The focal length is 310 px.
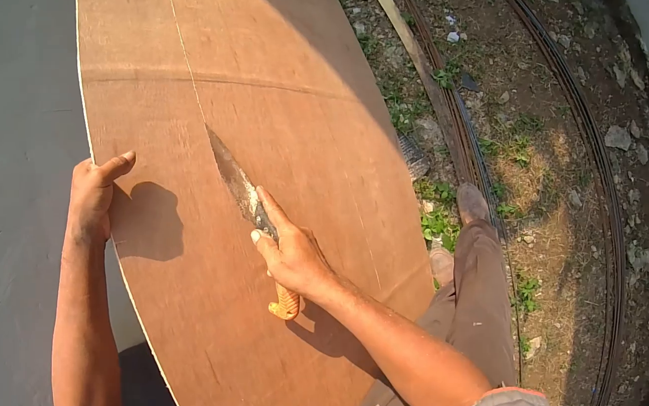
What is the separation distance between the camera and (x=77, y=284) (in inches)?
9.78

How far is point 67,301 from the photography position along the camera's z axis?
23.7 cm

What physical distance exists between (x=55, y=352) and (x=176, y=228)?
0.760ft

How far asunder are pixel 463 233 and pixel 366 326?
2.568ft

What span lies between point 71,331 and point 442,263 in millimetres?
1143

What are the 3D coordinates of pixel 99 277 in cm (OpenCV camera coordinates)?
(-25.7, 7.8, 28.1)

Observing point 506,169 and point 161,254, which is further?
point 506,169

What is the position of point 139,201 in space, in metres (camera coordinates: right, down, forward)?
(-0.238, -0.009, 0.353)

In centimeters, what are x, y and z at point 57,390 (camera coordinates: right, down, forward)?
(-28.3, 19.5, 19.2)

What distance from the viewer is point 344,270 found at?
67.1 cm

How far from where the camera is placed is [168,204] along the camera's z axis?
38.6 cm

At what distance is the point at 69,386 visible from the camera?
0.651 ft

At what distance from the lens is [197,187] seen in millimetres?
432

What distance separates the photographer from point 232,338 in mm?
407

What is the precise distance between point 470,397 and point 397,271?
638 mm

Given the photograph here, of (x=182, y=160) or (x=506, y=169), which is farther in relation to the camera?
(x=506, y=169)

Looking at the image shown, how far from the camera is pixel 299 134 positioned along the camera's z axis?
66.6 centimetres

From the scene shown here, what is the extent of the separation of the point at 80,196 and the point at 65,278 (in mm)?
96

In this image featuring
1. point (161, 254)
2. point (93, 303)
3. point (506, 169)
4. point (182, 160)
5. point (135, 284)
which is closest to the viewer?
point (93, 303)

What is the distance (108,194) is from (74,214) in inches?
1.88

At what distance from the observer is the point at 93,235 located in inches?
11.01

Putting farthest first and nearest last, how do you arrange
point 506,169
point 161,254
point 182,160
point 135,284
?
point 506,169 > point 182,160 > point 161,254 > point 135,284
